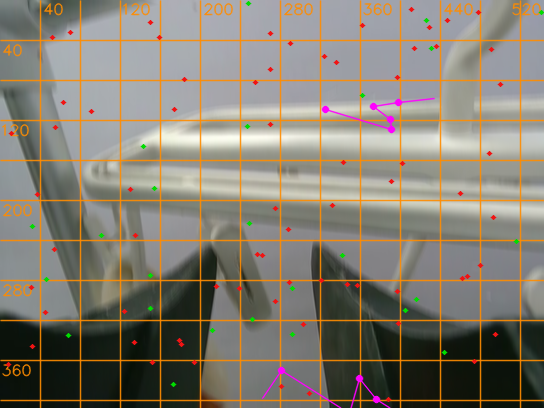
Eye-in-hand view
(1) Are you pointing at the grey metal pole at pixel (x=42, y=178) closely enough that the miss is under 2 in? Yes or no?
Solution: No
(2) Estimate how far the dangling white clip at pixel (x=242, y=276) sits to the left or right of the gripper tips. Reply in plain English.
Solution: Looks like 0.3 in to the left.
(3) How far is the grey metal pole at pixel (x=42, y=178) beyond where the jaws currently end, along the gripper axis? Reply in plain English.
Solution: Approximately 1.4 in.
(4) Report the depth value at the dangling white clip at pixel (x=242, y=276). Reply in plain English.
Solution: Somewhere near 5.5 in.
